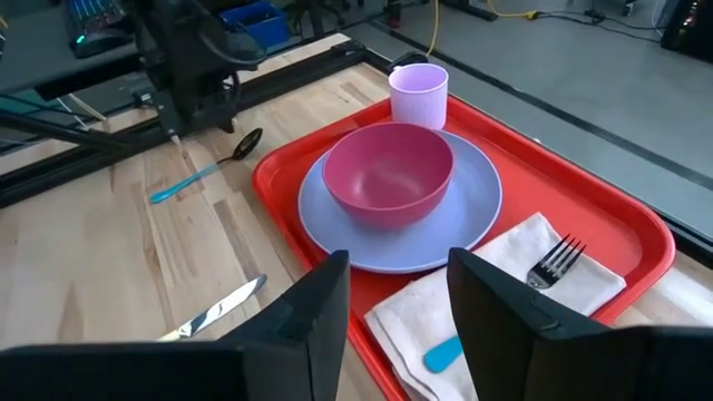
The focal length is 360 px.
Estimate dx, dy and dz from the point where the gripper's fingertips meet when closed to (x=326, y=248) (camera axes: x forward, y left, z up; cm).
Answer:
(30.2, 5.0, -3.6)

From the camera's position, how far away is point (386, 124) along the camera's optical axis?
1.508ft

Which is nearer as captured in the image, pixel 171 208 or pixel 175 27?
pixel 175 27

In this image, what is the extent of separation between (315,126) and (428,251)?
0.332m

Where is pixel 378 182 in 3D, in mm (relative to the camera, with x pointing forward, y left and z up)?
(469, -21, 24)

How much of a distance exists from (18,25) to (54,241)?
3.394 feet

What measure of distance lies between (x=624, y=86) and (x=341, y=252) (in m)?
2.625

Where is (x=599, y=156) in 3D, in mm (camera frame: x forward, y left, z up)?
(1713, -1141, 213)

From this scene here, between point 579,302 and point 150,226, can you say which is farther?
point 150,226

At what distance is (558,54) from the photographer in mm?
2476

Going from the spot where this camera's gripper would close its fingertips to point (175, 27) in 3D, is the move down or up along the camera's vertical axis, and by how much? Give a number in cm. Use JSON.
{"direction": "up", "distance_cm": 19.3}

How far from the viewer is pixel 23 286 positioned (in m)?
0.465

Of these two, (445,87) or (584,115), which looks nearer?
(445,87)

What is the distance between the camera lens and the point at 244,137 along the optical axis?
61.5 cm

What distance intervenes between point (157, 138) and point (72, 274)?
0.280 metres

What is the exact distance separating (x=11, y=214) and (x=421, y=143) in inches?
25.79

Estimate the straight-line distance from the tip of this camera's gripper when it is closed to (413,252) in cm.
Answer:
31.6

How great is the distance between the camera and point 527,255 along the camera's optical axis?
39.8 cm

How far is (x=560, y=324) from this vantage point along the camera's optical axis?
0.060m

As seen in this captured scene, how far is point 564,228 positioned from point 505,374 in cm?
40.8

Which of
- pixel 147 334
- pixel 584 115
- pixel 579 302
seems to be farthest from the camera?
pixel 584 115

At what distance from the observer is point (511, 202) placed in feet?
1.502

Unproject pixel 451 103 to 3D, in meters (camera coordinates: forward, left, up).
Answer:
(0.597, -0.149, 0.162)

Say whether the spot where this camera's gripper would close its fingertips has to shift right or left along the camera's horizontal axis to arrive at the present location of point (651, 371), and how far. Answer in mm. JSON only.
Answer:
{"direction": "right", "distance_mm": 20}

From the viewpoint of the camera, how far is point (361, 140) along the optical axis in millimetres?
459

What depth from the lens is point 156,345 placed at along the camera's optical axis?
3.5cm

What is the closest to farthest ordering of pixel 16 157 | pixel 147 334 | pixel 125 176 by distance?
pixel 147 334
pixel 125 176
pixel 16 157
